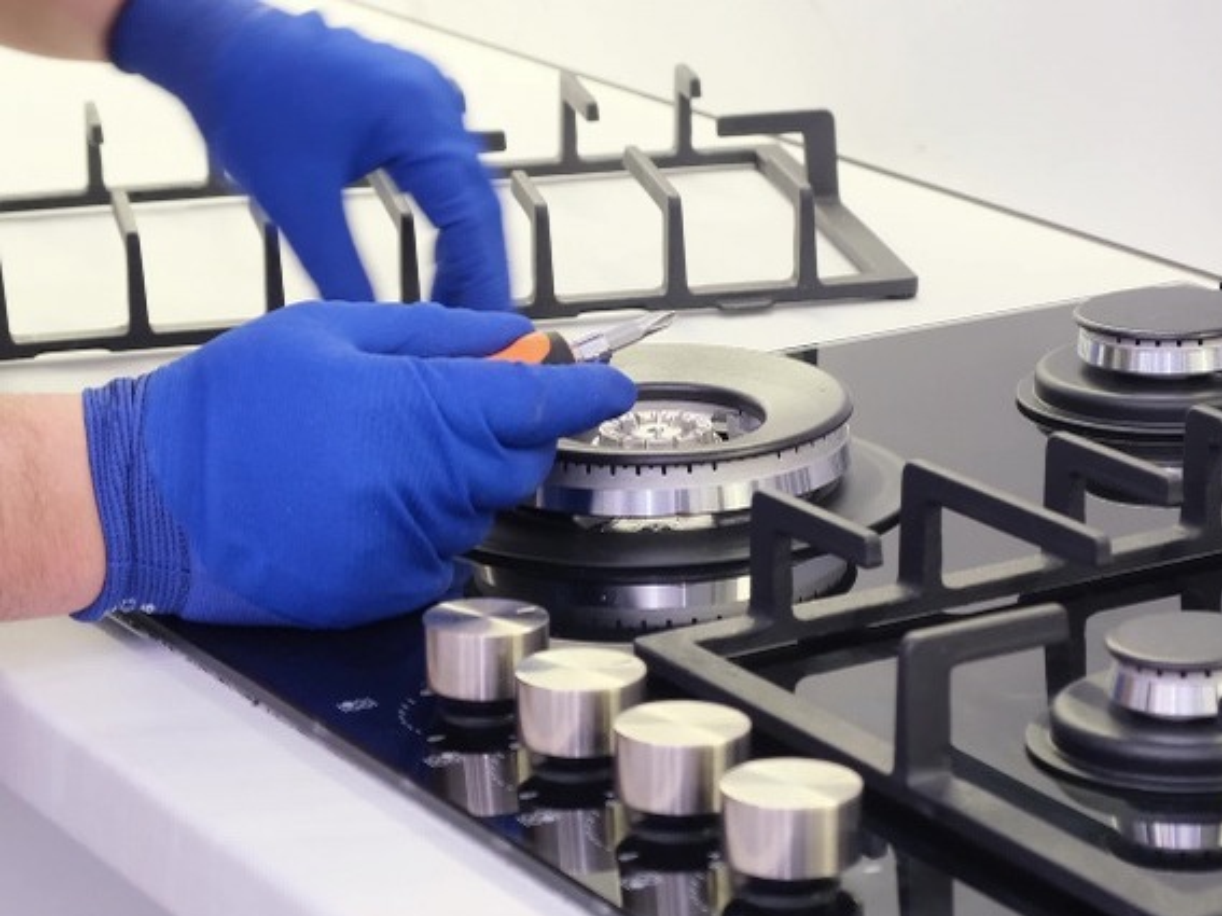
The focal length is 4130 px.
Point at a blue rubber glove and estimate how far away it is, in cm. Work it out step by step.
Location: (326, 462)
Endpoints: (102, 526), (628, 380)
Apparent span = √((628 − 102)² + (526 − 380)²) = 546 px
Physical span ≈ 18.4 cm
Depth = focal length × physical span ÷ apparent span = 4130 × 18.4 ÷ 546 = 139.2 cm
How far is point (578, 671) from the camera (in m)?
1.263
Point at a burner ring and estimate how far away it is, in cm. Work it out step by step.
Location: (705, 436)
Endpoints: (533, 496), (848, 401)
Apparent span = √((848 − 533)² + (496 − 401)²) = 329 px
Physical span ≈ 11.7 cm
Depth = focal length × physical span ÷ apparent span = 4130 × 11.7 ÷ 329 = 146.9 cm
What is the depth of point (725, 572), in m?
1.413
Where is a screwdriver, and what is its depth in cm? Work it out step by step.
Location: (585, 341)
Endpoints: (492, 358), (675, 317)
Apparent span = √((675 − 492)² + (358 − 317)²) = 188 px
Physical span ≈ 6.8 cm
Depth = focal length × physical span ÷ apparent span = 4130 × 6.8 ÷ 188 = 149.4 cm
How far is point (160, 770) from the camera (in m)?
1.295
